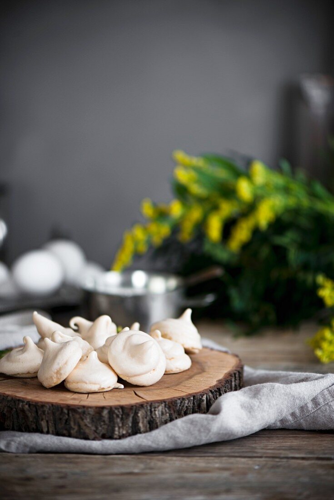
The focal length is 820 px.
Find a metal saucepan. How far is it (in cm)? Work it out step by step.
Pixel: (144, 295)
Opposite edges: (85, 300), (221, 274)
Apparent size = sqrt((221 - 85)**2 + (300 - 274)**2) = 138 px
Physical size ~ 14.5 cm
Distance = focal length * physical size / apparent size = 820 * 14.5 / 138 = 86.2 cm
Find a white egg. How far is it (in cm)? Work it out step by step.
Pixel: (38, 273)
Opposite edges: (12, 269), (63, 276)
Apparent size = sqrt((63 - 12)**2 + (276 - 269)**2) = 51 px
Physical size ~ 5.8 cm
Distance = focal length * physical size / apparent size = 820 * 5.8 / 51 = 93.3 cm
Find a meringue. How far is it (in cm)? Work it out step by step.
Pixel: (92, 376)
Opposite edges: (66, 377), (116, 376)
Apparent size = sqrt((116 - 66)**2 + (377 - 376)**2) = 50 px
Physical size ~ 3.7 cm
Distance = focal length * physical size / apparent size = 820 * 3.7 / 50 = 60.7 cm
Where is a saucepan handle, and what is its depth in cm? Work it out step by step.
Pixel: (203, 276)
Opposite edges: (182, 283), (223, 269)
Apparent size = sqrt((223 - 182)**2 + (283 - 269)**2) = 43 px
Physical size ~ 4.7 cm
Distance = focal length * physical size / apparent size = 820 * 4.7 / 43 = 89.6 cm
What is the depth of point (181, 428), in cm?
59.4
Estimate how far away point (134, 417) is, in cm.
59.3
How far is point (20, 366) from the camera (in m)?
0.626
